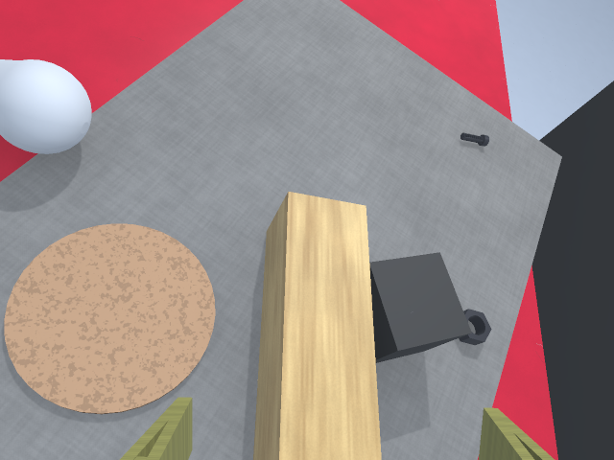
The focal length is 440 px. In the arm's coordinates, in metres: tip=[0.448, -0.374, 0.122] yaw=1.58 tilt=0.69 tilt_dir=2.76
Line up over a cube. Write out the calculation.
Cube: at (413, 306)
Where the gripper would land if it went straight down: (252, 441)
Offset right in the picture ≈ 0.070 m
Offset up in the picture ≈ 0.065 m
Picture right, in the arm's axes = (cos(yaw), sin(yaw)) = (cos(1.58), sin(1.58)) = (-0.009, 1.000)
Picture up, in the arm's axes = (-sin(yaw), cos(yaw)) = (-1.000, -0.009)
Move = offset right × picture right + offset up × picture up = 0.070 × (-0.009, 1.000) + 0.065 × (-1.000, -0.009) = (-0.066, 0.069) m
New position = tip + move = (0.448, -0.374) + (-0.066, 0.069) = (0.382, -0.305) m
Length of the move = √((-0.066)² + 0.069²) = 0.095 m
Lined up before the move (within 0.02 m)? 0.095 ≥ 0.02, so no
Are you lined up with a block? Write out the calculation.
Block: at (317, 335)
Where the gripper would land if it went straight down: (252, 441)
Offset right in the picture ≈ 0.016 m
Offset up in the picture ≈ 0.043 m
Picture right, in the arm's axes = (cos(yaw), sin(yaw)) = (cos(1.58), sin(1.58)) = (-0.009, 1.000)
Picture up, in the arm's axes = (-sin(yaw), cos(yaw)) = (-1.000, -0.009)
Move = offset right × picture right + offset up × picture up = 0.016 × (-0.009, 1.000) + 0.043 × (-1.000, -0.009) = (-0.043, 0.016) m
New position = tip + move = (0.448, -0.374) + (-0.043, 0.016) = (0.405, -0.358) m
Length of the move = √((-0.043)² + 0.016²) = 0.046 m
Lined up (within 0.02 m)? 0.046 ≥ 0.02, so no
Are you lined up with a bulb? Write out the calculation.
Bulb: at (41, 106)
Where the gripper would land if it went straight down: (252, 441)
Offset right in the picture ≈ -0.127 m
Offset up in the picture ≈ 0.140 m
Picture right, in the arm's axes = (cos(yaw), sin(yaw)) = (cos(1.58), sin(1.58)) = (-0.009, 1.000)
Picture up, in the arm's axes = (-sin(yaw), cos(yaw)) = (-1.000, -0.009)
Move = offset right × picture right + offset up × picture up = -0.127 × (-0.009, 1.000) + 0.140 × (-1.000, -0.009) = (-0.139, -0.128) m
New position = tip + move = (0.448, -0.374) + (-0.139, -0.128) = (0.309, -0.502) m
Length of the move = √((-0.139)² + (-0.128)²) = 0.189 m
Lined up (within 0.02 m)? 0.189 ≥ 0.02, so no
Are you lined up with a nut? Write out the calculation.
Nut: at (479, 327)
Where the gripper would land if it went straight down: (252, 441)
Offset right in the picture ≈ 0.143 m
Offset up in the picture ≈ 0.074 m
Picture right, in the arm's axes = (cos(yaw), sin(yaw)) = (cos(1.58), sin(1.58)) = (-0.009, 1.000)
Picture up, in the arm's axes = (-sin(yaw), cos(yaw)) = (-1.000, -0.009)
Move = offset right × picture right + offset up × picture up = 0.143 × (-0.009, 1.000) + 0.074 × (-1.000, -0.009) = (-0.075, 0.142) m
New position = tip + move = (0.448, -0.374) + (-0.075, 0.142) = (0.373, -0.232) m
Length of the move = √((-0.075)² + 0.142²) = 0.161 m
Lined up (within 0.02 m)? 0.161 ≥ 0.02, so no
